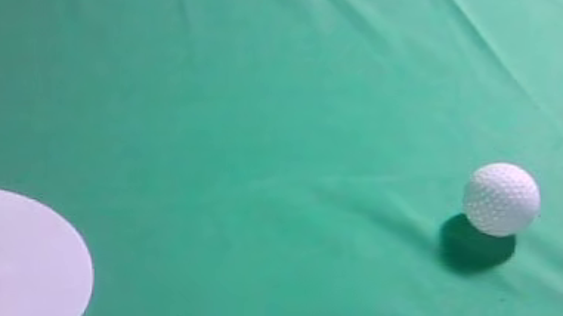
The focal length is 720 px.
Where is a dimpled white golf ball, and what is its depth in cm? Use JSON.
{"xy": [500, 200], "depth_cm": 37.7}
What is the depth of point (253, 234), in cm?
38.6
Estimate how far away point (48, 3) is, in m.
0.541
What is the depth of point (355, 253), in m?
0.382
